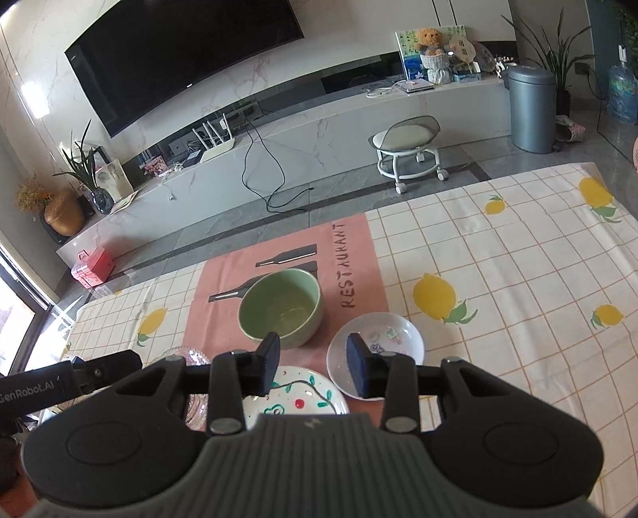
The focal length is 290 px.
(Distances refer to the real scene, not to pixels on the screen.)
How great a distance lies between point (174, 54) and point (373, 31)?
3.192ft

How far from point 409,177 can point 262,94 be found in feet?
2.886

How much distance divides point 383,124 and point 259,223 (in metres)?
0.734

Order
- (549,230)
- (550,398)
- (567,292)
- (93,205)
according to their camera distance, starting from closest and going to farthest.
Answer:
(550,398)
(567,292)
(549,230)
(93,205)

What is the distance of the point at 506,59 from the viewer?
1022 millimetres

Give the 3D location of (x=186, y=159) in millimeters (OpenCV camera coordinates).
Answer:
(-689, -594, 1448)

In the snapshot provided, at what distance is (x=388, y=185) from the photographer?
47.82 inches

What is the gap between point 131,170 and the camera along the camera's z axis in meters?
1.587

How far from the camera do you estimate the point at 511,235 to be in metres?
0.329

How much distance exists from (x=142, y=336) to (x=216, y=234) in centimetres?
103.8

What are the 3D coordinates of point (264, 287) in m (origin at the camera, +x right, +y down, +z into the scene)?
(-0.058, 0.023, 0.352)

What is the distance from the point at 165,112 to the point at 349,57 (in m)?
1.029

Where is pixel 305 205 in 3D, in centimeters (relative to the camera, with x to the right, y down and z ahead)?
(-3.6, -28.1, 131.6)

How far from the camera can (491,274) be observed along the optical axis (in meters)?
0.305

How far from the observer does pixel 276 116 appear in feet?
4.610

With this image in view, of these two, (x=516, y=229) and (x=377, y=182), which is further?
(x=377, y=182)

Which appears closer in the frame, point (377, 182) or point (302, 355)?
point (302, 355)

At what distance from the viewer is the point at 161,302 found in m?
0.486

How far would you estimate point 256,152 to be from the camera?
4.348 feet

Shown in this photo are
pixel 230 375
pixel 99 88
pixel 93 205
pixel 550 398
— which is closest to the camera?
pixel 230 375

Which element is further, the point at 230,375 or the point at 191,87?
the point at 191,87

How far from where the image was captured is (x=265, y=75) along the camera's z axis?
127.0 centimetres

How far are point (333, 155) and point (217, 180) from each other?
0.594 m
